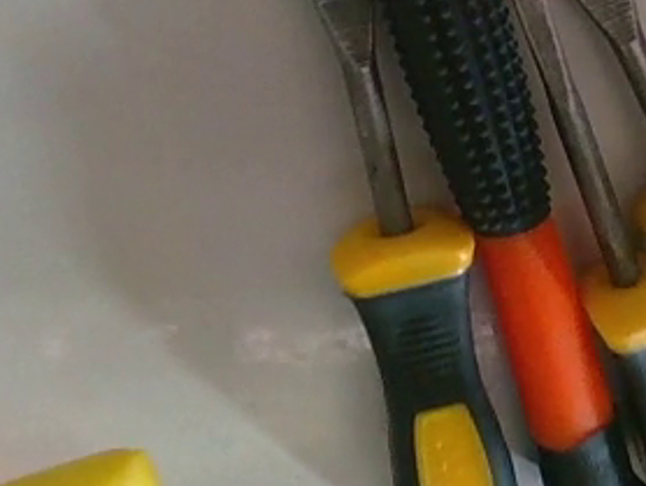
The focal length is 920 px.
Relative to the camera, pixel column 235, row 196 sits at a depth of 11.2 centimeters.
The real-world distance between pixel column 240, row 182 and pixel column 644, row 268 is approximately 5.0 centimeters.
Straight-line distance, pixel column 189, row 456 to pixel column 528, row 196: 5.9 centimeters.
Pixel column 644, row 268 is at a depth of 10.9 centimeters.
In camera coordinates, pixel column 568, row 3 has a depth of 10.3 centimeters.
